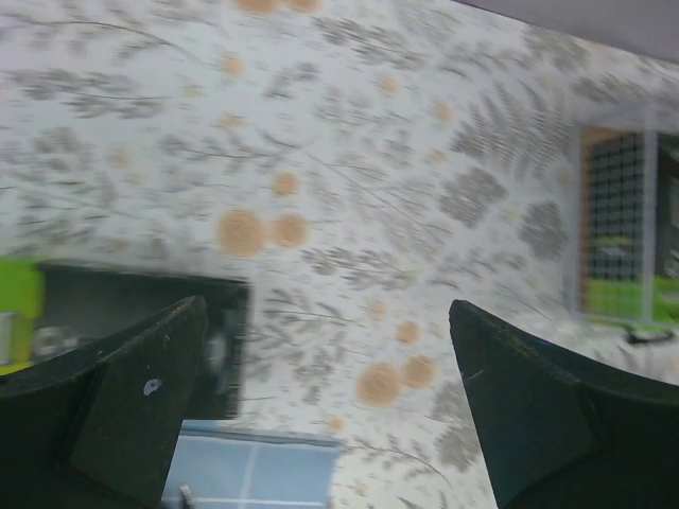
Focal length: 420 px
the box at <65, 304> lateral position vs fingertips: Left by 169 millimetres
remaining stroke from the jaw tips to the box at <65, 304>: 63 millimetres
